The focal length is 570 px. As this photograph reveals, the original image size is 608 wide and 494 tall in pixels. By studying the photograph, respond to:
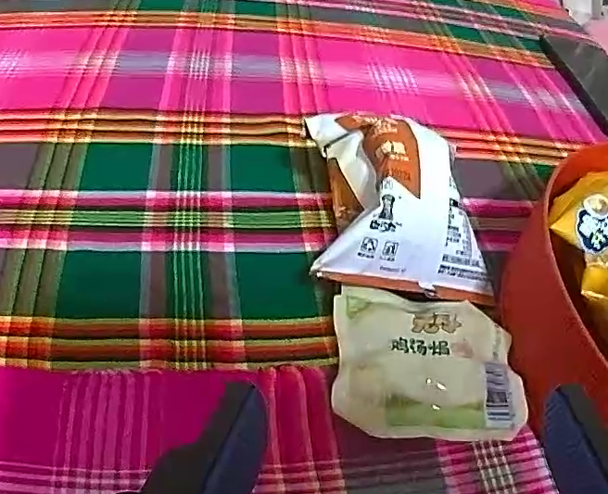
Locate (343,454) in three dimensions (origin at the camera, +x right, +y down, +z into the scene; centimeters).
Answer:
(1.2, 7.4, 19.3)

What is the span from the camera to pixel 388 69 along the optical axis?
391mm

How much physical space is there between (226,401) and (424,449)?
11.4 centimetres

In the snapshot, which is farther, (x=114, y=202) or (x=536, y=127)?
(x=536, y=127)

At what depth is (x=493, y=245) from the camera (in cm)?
28.0

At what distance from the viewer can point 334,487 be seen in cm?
18.5

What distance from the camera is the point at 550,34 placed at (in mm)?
490

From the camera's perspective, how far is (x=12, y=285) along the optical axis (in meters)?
0.223

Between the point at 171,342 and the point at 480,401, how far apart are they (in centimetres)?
11.9

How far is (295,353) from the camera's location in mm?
220

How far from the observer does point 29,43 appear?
358mm

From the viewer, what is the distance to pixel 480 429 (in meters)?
0.192

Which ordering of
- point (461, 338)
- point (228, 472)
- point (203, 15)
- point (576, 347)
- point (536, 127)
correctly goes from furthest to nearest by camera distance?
point (203, 15) → point (536, 127) → point (461, 338) → point (576, 347) → point (228, 472)

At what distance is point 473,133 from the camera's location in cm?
35.1

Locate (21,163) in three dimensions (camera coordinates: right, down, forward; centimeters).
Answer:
(-15.1, -4.3, 27.4)

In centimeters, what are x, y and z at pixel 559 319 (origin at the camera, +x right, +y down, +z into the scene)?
(9.0, 2.6, 18.7)

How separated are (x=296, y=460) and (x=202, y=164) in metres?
0.162

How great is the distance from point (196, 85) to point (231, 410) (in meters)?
0.270

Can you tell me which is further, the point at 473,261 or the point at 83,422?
the point at 473,261

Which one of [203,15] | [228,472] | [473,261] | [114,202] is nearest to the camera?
[228,472]

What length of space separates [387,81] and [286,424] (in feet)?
0.855

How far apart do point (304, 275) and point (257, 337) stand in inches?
1.56
